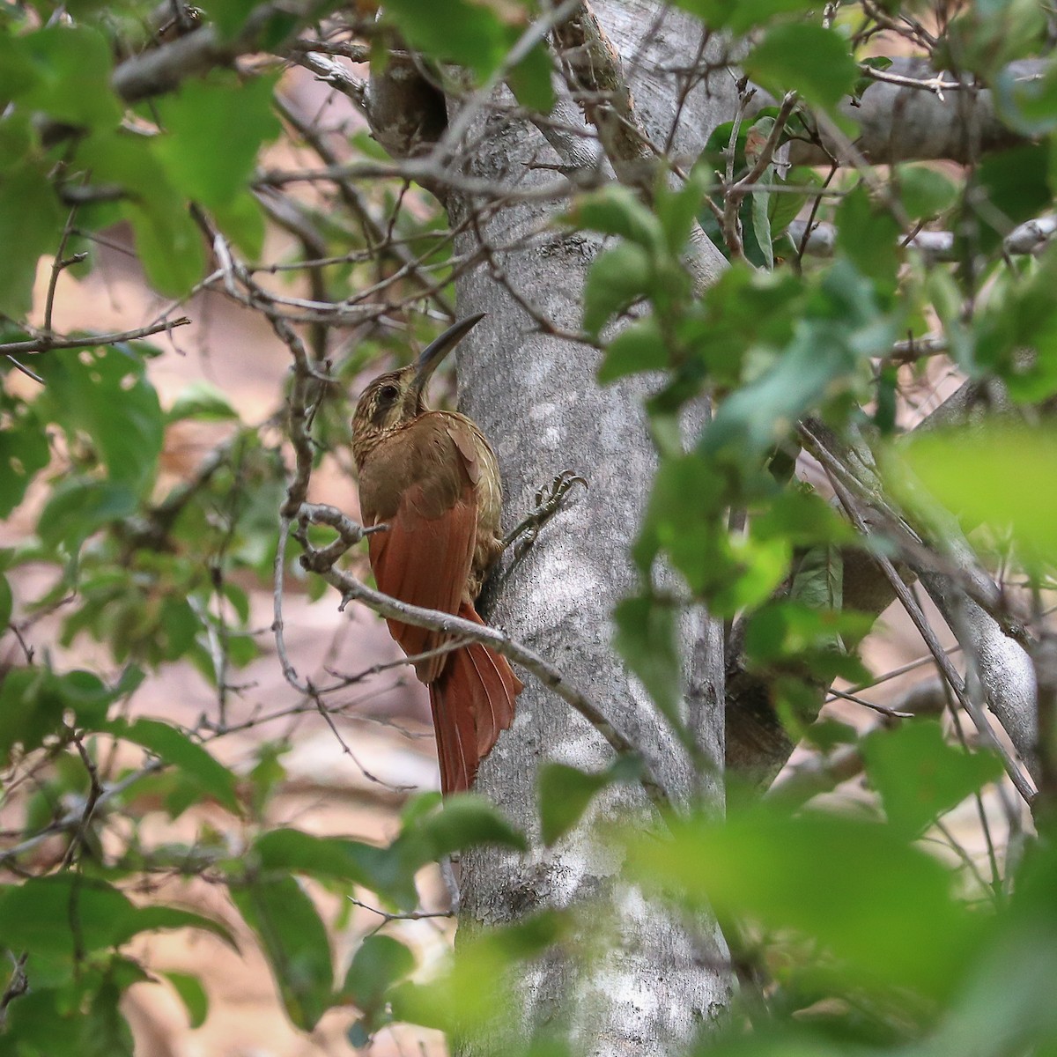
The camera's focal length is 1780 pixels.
* **the brown bird width (inches):** 2.9
* **measured depth of the brown bird (inches):** 39.8
